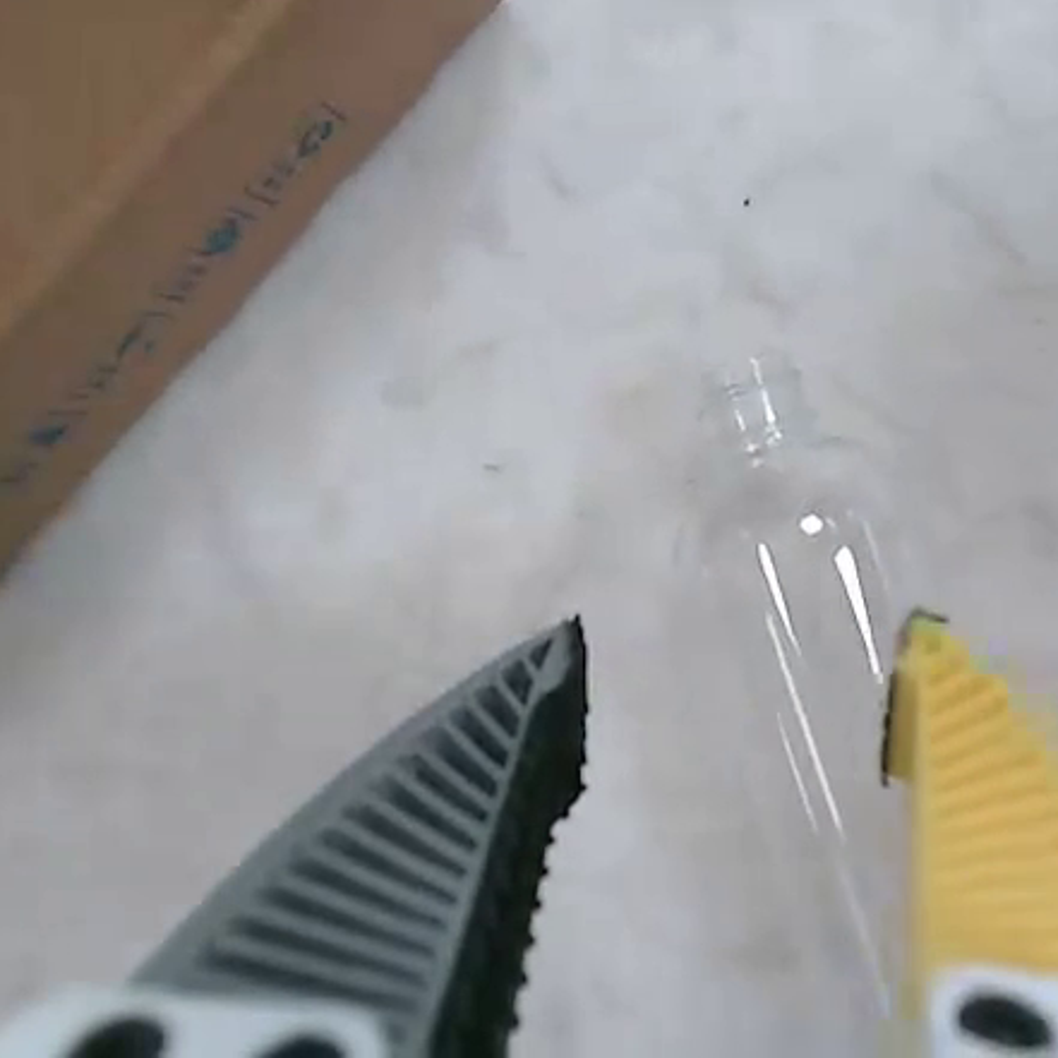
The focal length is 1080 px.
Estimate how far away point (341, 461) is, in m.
0.222
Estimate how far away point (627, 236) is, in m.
0.210
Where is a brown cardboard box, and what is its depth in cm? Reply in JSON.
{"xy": [142, 87], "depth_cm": 22.9}
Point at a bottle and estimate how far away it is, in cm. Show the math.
Location: (788, 555)
Edge pixels: (791, 365), (791, 941)
Span in pixels = 941 - 365 = 576 px
True span ≈ 11.2 cm
Depth = focal length * true span / span in pixels = 1080 * 11.2 / 576 = 21.0 cm
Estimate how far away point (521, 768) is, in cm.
10.7
